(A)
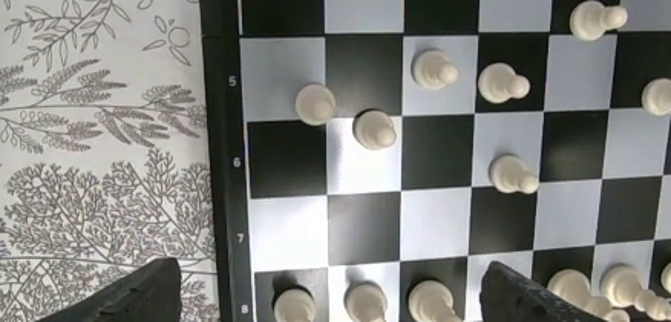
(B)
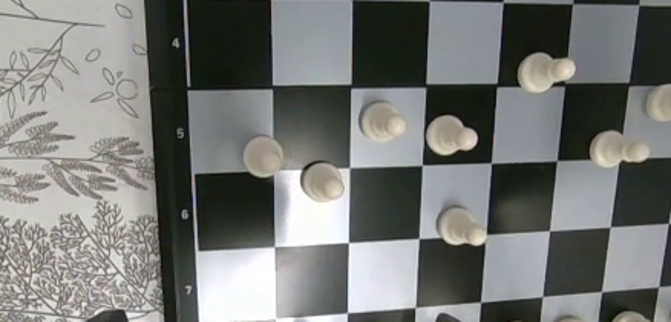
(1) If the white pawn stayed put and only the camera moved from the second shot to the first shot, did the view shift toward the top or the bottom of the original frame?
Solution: The bottom
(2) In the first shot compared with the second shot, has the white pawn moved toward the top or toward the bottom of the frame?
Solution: Toward the top
